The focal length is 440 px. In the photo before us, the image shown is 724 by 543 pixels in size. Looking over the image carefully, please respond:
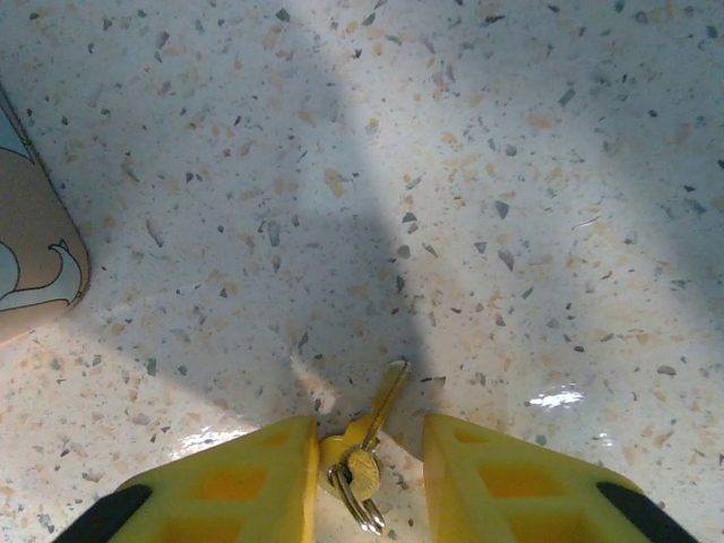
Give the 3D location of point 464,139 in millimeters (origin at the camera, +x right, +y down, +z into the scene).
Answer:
(20, -27, 86)

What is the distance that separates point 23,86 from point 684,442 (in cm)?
15.7

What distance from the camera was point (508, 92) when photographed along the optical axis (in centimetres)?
8.4

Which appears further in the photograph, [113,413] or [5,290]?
[113,413]

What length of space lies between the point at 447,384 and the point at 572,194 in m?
0.045

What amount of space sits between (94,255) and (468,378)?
0.086 metres

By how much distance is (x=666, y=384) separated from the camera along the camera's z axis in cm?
8.6

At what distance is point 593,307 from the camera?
86 mm

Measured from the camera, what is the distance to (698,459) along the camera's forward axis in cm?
8.7

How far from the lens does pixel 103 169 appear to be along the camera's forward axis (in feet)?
0.313

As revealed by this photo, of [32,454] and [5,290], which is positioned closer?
[5,290]

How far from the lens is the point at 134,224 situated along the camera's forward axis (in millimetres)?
96

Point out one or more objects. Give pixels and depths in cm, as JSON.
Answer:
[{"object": "speckled table", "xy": [543, 204], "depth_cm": 8.6}]

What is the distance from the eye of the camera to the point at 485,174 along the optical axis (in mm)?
86

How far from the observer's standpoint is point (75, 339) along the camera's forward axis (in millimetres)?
100

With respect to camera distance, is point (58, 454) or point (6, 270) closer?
point (6, 270)

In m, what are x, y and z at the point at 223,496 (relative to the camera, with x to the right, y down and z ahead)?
(-0.023, 0.037, 0.074)

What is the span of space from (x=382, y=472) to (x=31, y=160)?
10.0 centimetres
